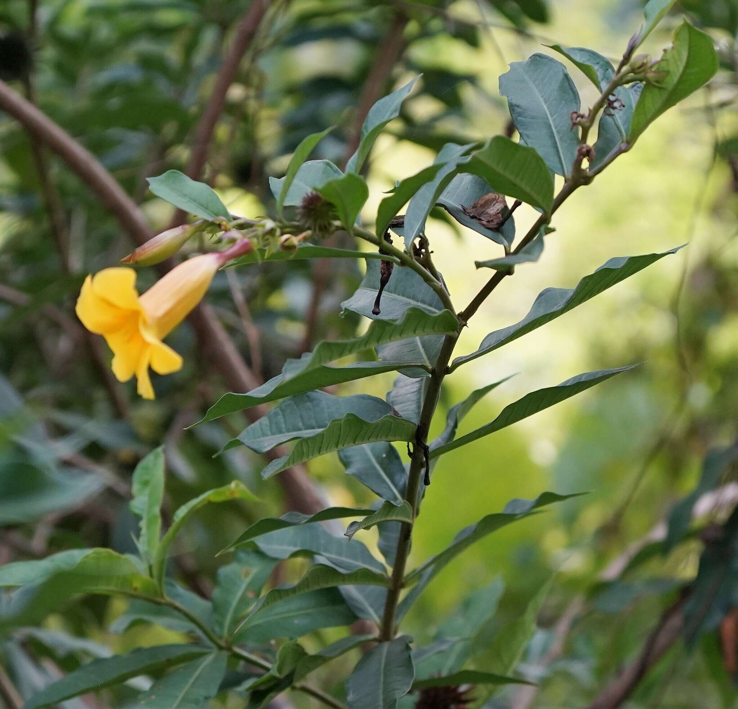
Q: Not the pixel distance, the real one: how far is the yellow trumpet flower at column 144, row 315 from the spot at column 391, row 306?
[A] 5 cm [B] 51 cm [C] 11 cm [D] 23 cm
A: C
Q: From this vantage point, how far off is the yellow trumpet flower?
[A] 31 cm [B] 46 cm
A: B
Q: Length of the straight line joining the spot at column 373, row 463 and the lance-shaped leaf at column 564, row 302?
[A] 7 cm [B] 15 cm
A: B
Q: The spot at column 373, row 463 or the lance-shaped leaf at column 564, row 302, which one's closer?
[A] the spot at column 373, row 463 [B] the lance-shaped leaf at column 564, row 302
A: B
Q: Estimate how far from the lens the spot at column 130, row 366 is.
[A] 21 cm [B] 32 cm [C] 48 cm
A: C
Q: Please tell me whether the spot at column 246, row 595 or the spot at column 391, row 306 is farther from the camera.
[A] the spot at column 391, row 306 [B] the spot at column 246, row 595
A: B
Q: how far between the spot at column 246, row 595 and the spot at column 130, row 366
[A] 8 cm [B] 18 cm
A: B
